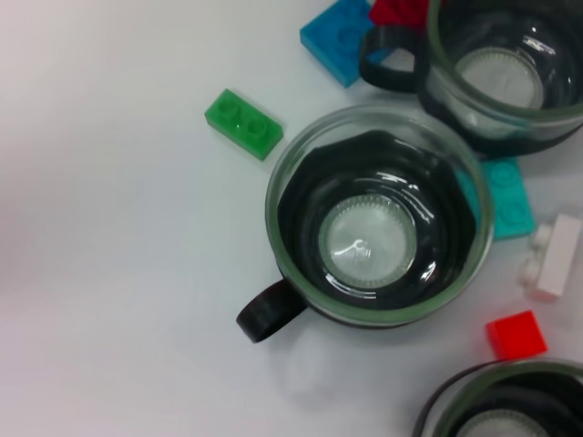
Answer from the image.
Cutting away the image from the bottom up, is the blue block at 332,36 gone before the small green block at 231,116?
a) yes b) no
b)

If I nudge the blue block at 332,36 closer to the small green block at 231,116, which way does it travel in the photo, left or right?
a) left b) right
a)

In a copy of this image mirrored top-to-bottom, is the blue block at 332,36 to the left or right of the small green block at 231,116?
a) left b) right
b)

